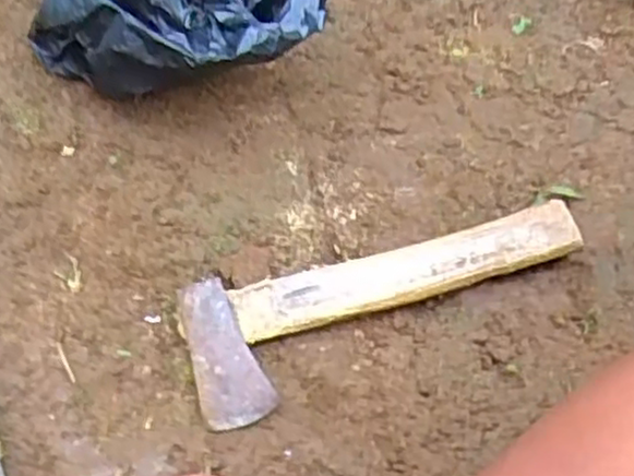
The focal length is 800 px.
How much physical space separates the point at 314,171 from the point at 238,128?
0.223 ft

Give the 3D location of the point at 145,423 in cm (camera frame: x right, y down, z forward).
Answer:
(-10.1, 10.9, 46.8)

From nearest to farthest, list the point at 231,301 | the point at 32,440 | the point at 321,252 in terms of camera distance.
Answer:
the point at 32,440, the point at 231,301, the point at 321,252

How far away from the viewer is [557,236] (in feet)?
1.821

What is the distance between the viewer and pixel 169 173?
0.569 metres

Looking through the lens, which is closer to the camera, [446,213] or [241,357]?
[241,357]

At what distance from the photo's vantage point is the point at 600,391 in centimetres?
32.1

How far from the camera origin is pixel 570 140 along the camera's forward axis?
638mm

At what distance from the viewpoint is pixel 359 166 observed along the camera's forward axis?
58.9cm

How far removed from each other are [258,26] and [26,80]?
0.634ft

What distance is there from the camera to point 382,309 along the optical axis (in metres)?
0.523

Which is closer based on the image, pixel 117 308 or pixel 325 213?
pixel 117 308

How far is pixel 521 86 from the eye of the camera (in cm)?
65.6

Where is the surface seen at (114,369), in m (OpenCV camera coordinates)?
(-0.125, 0.081, 0.483)

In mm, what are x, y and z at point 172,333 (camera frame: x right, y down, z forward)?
(-91, 60, 500)

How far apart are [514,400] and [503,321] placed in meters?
0.051

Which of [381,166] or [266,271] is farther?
[381,166]

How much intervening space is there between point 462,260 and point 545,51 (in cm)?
24.0

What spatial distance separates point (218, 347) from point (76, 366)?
0.288 feet

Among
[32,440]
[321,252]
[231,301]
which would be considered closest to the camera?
[32,440]

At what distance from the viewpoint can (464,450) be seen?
1.621 ft

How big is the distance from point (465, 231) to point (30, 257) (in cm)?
29.1

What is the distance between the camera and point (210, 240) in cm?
54.1
